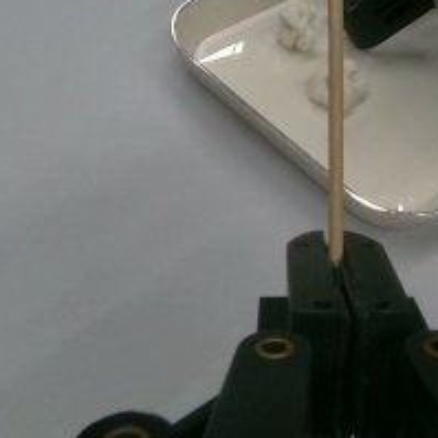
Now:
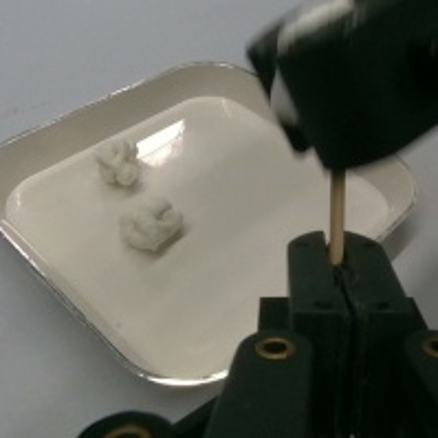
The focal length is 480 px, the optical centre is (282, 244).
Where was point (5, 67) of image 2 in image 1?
out of view
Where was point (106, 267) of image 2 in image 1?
[298, 120]
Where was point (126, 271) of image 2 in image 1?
[317, 125]
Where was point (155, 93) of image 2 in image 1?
out of view
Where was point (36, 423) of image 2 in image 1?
[261, 240]
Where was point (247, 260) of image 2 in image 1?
[424, 128]
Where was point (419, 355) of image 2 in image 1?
on the gripper
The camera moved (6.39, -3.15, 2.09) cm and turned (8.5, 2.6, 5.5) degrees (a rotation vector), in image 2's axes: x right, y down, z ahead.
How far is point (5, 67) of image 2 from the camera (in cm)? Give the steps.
Match in image 1: out of view, so can't triangulate
Estimated depth ≈ 27.9 cm
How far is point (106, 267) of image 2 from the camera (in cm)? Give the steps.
Match in image 1: (298, 120)
Lens distortion: small
Without the rotation = (298, 120) rotated by (-8.5, -2.6, -5.5) degrees = (268, 194)
Shift in x = 268 − 106 = 162 px
Pixels from centre = 268 − 282 = -14 px
Depth = (focal length × move right − pixels from centre × move ahead) / shift = (480 × 6.39 − (-14) × 2.09) / 162 = (3067.2 − (-29.26)) / 162 = 3096.46 / 162 = 19.1 cm
